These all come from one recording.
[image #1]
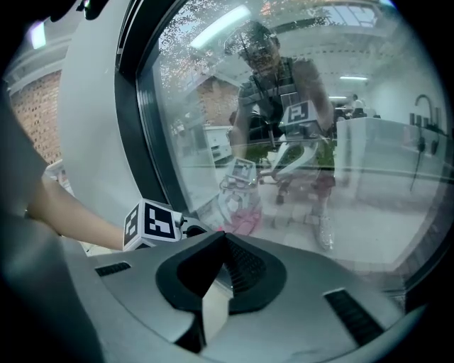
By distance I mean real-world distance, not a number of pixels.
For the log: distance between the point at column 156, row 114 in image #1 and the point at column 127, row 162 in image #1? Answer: about 9.5 inches
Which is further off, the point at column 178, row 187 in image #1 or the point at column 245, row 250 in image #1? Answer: the point at column 178, row 187 in image #1
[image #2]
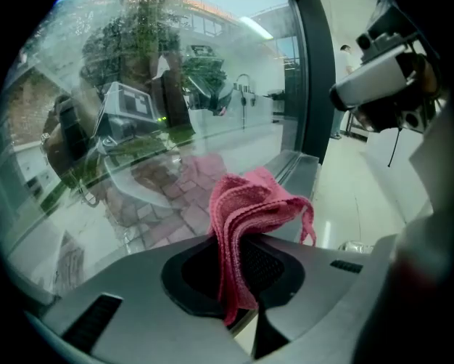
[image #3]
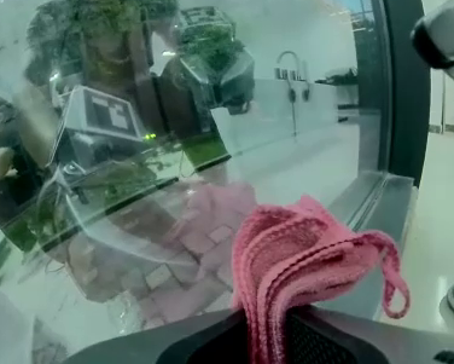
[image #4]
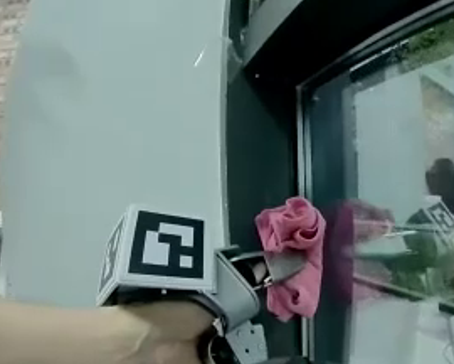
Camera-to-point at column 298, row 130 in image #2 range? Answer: about 13.5 inches
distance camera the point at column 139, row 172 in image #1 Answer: about 14.8 inches
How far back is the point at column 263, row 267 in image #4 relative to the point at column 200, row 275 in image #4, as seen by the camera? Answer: about 2.3 inches
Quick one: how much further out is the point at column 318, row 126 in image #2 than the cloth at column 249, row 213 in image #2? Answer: about 7.7 inches
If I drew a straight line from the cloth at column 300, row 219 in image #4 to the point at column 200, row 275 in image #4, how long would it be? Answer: about 5.3 inches
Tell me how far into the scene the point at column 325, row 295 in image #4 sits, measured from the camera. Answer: about 12.7 inches
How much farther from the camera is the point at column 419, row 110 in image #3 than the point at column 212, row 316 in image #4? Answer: 4.0 inches
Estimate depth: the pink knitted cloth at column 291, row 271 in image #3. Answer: about 3.2 inches
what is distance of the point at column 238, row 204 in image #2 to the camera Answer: about 3.9 inches
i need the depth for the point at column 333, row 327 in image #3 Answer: about 2.0 inches
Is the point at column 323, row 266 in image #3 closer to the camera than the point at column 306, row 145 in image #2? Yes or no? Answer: yes
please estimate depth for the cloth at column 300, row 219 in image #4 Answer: about 10.6 inches
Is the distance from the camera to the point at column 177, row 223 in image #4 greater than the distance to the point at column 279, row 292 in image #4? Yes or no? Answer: no
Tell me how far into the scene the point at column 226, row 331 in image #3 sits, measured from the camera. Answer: about 2.5 inches
